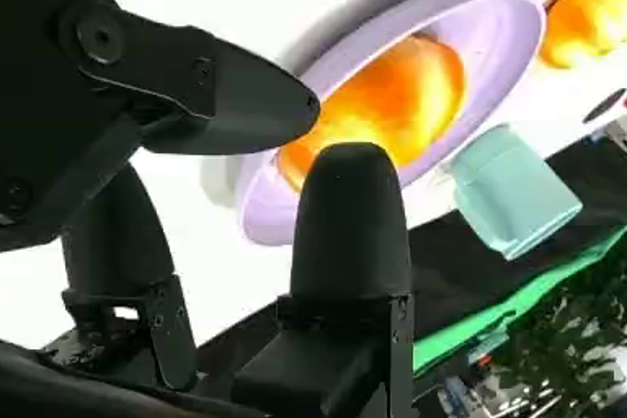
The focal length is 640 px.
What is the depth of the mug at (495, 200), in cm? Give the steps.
Real size ≈ 8.3 cm
Edge pixels: (468, 222), (545, 162)
Size in the image = √((545 − 468)² + (222 − 162)²) = 98 px
Distance = focal length × real size ÷ size in the image = 640 × 8.3 ÷ 98 = 54.2 cm
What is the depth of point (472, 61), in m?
0.375
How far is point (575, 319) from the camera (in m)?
4.263
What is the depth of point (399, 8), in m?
0.263
